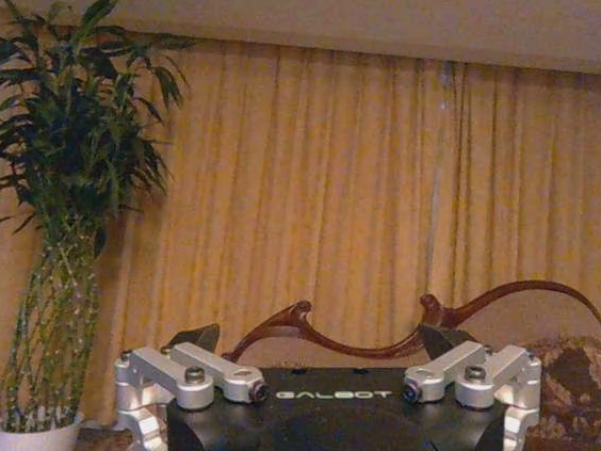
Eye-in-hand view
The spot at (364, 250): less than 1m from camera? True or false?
False.
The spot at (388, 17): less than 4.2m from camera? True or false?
True.
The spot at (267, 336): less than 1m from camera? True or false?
False.
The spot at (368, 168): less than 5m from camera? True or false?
True.
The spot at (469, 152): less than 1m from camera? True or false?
False.
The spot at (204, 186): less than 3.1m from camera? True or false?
True.
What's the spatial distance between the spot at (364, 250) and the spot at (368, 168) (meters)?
Around 0.47m.
